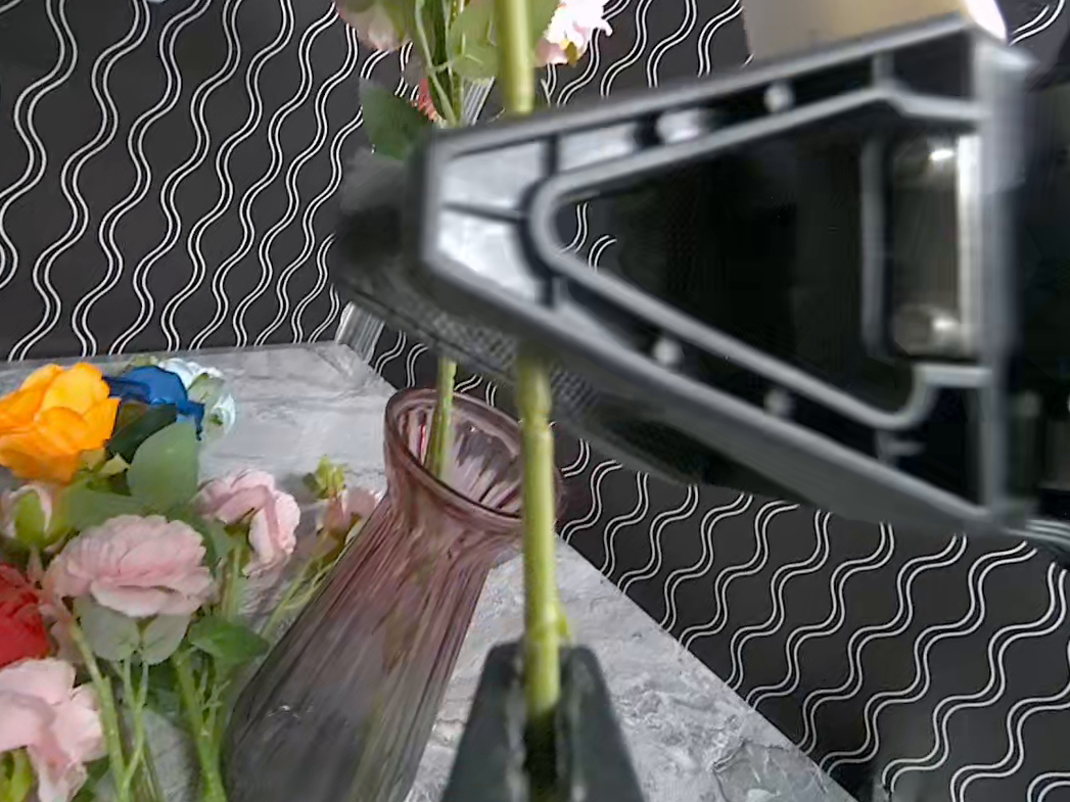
Input: Would shoving the pale pink bloom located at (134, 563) leftward bring it closer to the middle of the picture?
Output: No
Input: Which half, bottom or top, does the pale pink bloom occupy after the frame is given a three-quarter turn clockwise?
Output: Bottom
Input: If the vase were pushed directly away from the centre of the photo, which way would it move in the image, left or right?
Output: Left
